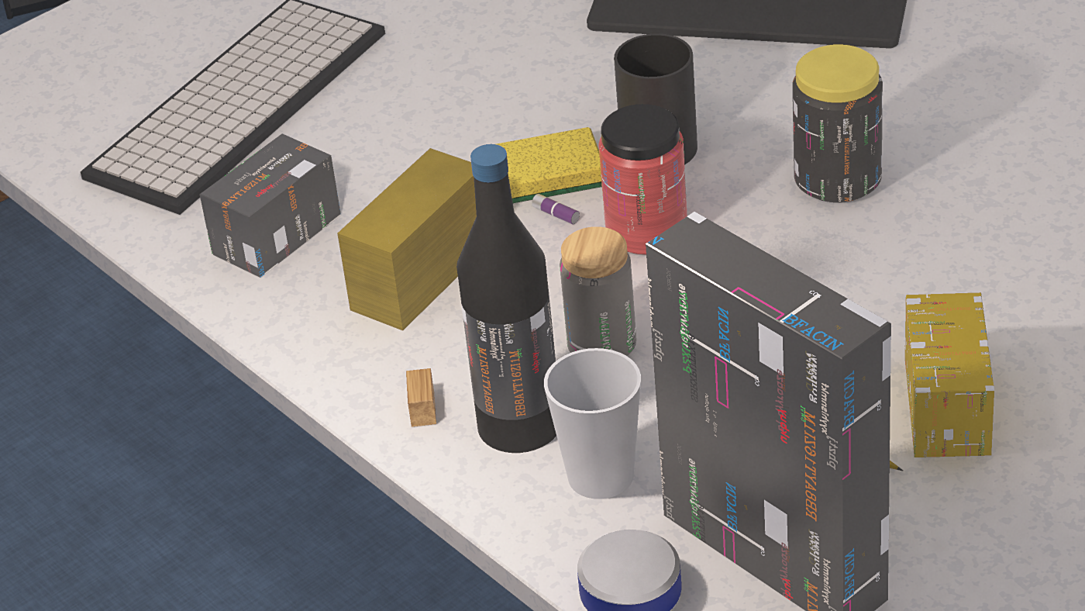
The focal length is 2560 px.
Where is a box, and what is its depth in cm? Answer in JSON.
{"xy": [948, 375], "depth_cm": 218.3}
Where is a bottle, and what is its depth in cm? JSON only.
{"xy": [505, 315], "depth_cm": 216.2}
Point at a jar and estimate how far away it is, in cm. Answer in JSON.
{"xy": [597, 291], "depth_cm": 228.2}
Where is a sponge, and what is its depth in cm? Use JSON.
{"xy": [552, 164], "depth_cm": 254.4}
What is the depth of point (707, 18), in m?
2.74
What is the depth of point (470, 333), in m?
2.20
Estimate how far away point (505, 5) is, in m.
2.82
